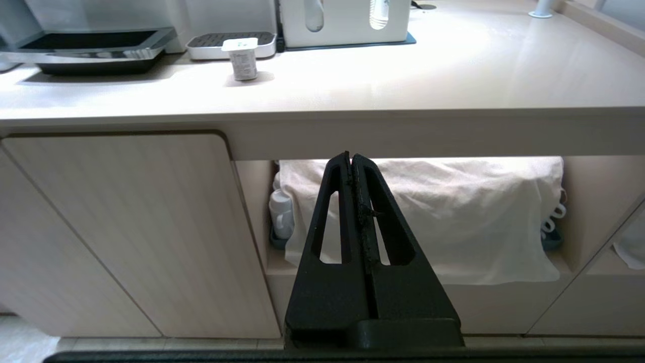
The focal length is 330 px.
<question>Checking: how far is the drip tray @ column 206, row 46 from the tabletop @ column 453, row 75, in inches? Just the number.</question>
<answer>19.8</answer>
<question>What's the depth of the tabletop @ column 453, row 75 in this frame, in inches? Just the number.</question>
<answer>23.6</answer>
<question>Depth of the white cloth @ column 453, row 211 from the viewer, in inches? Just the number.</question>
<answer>32.0</answer>
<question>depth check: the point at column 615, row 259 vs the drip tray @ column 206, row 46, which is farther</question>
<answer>point at column 615, row 259</answer>
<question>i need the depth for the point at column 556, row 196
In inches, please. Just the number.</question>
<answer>31.7</answer>
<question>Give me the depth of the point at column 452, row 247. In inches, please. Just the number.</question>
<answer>33.1</answer>
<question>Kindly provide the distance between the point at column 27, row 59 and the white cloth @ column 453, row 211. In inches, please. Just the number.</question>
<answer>37.6</answer>
